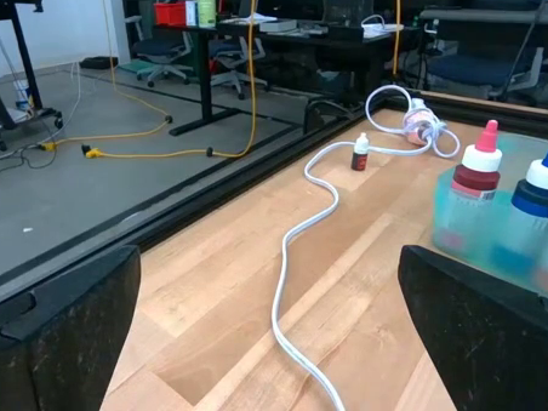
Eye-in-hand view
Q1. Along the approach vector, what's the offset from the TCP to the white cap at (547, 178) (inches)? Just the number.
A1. 7.5

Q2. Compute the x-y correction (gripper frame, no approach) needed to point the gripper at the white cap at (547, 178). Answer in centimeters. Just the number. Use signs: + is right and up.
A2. 22.8, -3.3

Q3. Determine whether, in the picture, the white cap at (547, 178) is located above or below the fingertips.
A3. above

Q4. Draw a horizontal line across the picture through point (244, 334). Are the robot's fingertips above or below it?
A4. above

